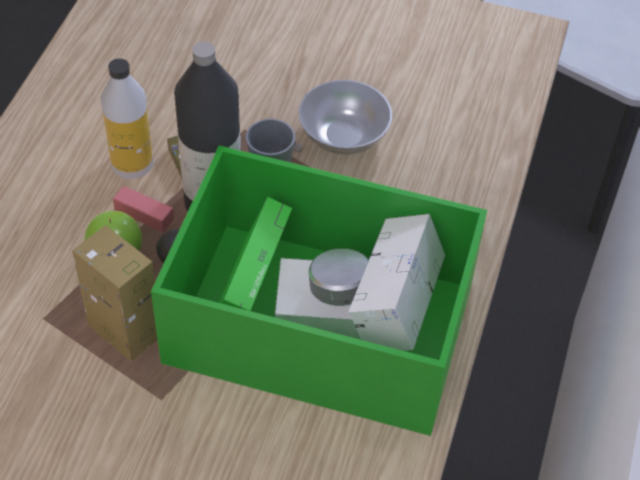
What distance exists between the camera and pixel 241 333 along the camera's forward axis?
1.58 meters

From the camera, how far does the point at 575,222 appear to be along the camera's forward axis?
297.0 centimetres

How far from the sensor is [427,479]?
1.60 meters

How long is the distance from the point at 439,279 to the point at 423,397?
0.27 meters

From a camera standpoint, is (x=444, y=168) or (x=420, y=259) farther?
(x=444, y=168)

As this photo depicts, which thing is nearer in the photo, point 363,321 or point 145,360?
point 363,321

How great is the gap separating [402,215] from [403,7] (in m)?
0.58

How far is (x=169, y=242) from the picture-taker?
1.76 meters

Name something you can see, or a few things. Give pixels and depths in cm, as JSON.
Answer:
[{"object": "box", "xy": [117, 291], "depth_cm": 156.9}, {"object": "block", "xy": [143, 208], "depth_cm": 182.5}]

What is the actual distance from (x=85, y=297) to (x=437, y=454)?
0.51 metres

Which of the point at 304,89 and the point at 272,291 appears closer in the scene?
the point at 272,291

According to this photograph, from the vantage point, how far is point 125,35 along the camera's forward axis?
209.3cm

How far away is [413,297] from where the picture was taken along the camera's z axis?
159.6 centimetres

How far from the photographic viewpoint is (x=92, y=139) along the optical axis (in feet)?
6.39

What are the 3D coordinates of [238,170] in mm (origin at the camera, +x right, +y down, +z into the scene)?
(-114, -97, 1732)

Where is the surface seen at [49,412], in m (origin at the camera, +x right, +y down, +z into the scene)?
(-0.359, 0.229, 1.646)

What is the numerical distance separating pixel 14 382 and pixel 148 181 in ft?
1.28

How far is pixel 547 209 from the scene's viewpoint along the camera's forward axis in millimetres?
2992
